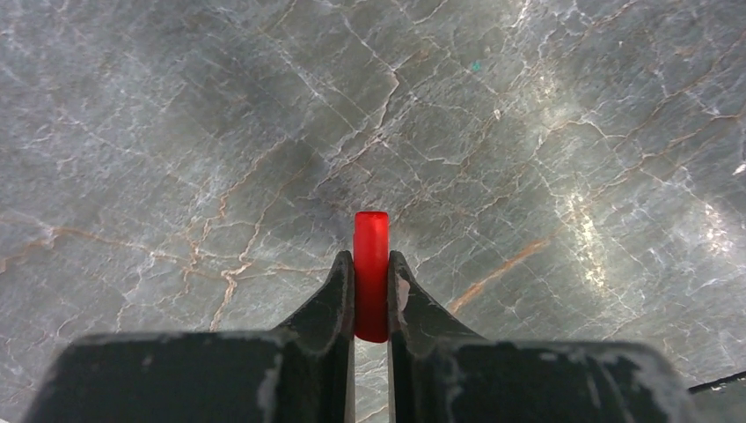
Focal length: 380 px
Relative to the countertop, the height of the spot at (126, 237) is 0 millimetres.
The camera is 125 millimetres above the countertop.
